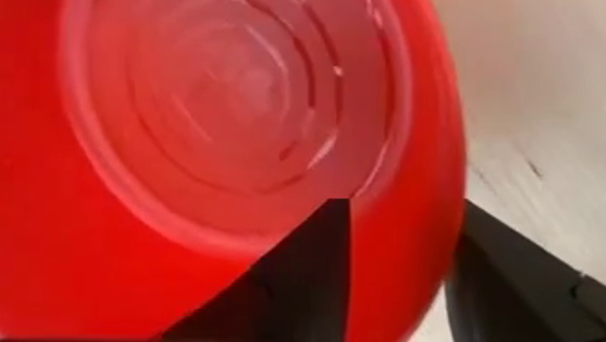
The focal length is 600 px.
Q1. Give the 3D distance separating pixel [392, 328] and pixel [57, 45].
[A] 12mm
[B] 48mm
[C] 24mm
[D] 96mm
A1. [D]

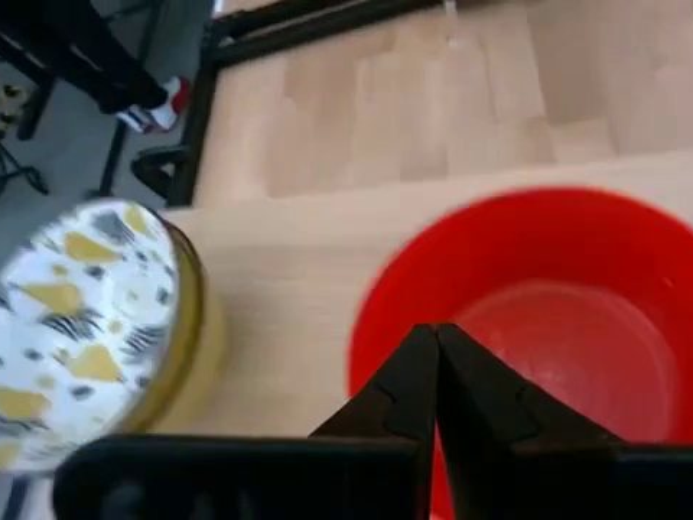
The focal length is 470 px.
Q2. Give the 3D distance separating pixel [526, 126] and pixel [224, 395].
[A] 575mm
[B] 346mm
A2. [B]

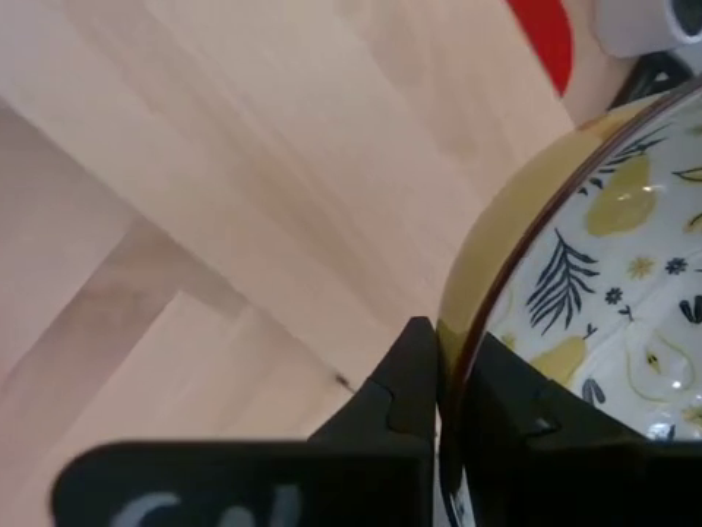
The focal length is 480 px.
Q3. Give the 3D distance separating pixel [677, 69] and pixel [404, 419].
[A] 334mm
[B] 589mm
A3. [B]

